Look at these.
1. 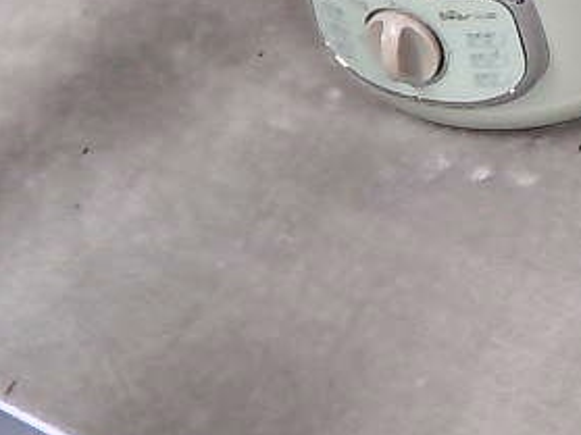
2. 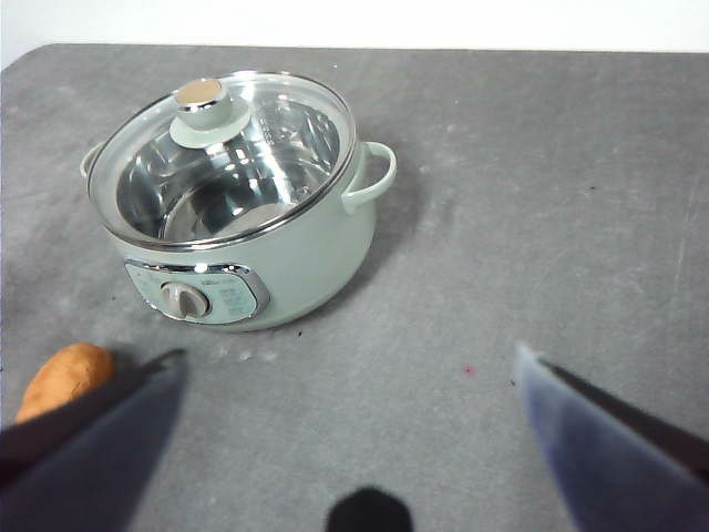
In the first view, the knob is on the right.
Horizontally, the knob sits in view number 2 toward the left.
